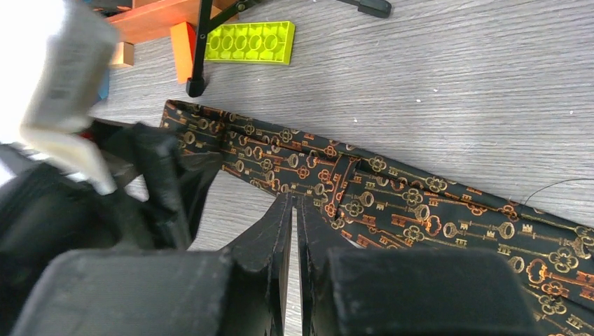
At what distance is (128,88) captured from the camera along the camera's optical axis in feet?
1.22

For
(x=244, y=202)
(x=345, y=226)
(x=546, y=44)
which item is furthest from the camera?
(x=244, y=202)

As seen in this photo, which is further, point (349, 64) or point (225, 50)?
point (225, 50)

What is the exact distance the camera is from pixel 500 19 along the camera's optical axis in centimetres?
17.7

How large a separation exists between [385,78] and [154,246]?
186mm

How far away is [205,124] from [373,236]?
165mm

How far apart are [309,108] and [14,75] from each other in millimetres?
180

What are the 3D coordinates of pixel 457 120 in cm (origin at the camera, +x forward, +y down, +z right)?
(18.9, -3.1, 10.0)

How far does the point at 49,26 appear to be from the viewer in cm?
9.2

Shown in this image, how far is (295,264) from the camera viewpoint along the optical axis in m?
0.25

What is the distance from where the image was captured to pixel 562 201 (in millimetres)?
164

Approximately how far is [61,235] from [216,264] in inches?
5.30

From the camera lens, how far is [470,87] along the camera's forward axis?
185 millimetres

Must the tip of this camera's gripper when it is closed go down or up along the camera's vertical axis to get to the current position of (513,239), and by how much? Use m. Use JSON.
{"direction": "down", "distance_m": 0.023}

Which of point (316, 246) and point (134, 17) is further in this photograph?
point (134, 17)

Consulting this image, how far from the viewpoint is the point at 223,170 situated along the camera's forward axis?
11.48 inches

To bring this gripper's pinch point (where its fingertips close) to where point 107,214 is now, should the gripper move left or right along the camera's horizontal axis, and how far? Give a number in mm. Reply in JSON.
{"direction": "left", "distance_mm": 88}

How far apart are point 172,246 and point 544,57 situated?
24.1cm

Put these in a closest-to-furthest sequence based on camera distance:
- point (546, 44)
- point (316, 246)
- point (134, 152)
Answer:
point (316, 246) → point (134, 152) → point (546, 44)

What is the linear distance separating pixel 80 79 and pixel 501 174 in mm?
214

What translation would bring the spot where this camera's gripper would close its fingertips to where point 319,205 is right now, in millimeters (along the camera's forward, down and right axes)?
(77, 10, 18)

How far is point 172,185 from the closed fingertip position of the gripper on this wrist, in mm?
62

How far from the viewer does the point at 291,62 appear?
251 millimetres

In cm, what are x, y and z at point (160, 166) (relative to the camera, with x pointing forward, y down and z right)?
(14.4, -0.1, -6.6)

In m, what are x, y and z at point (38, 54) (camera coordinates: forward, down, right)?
(0.093, -0.036, -0.081)

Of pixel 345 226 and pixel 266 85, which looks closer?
pixel 345 226

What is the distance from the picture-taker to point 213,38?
0.28 metres
